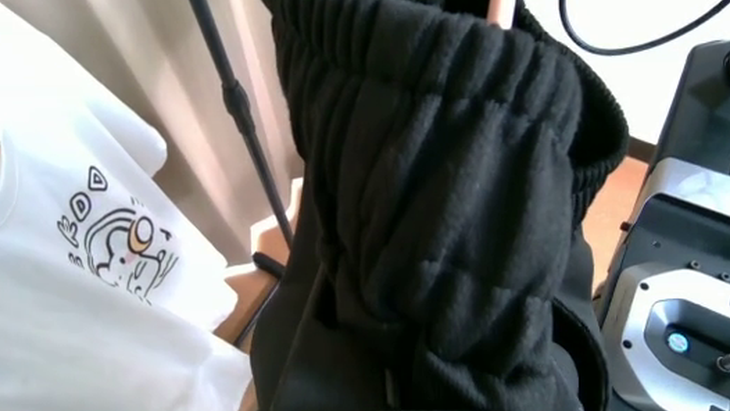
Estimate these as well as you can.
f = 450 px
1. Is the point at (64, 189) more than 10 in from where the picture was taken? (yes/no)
yes
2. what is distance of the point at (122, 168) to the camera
0.640 m
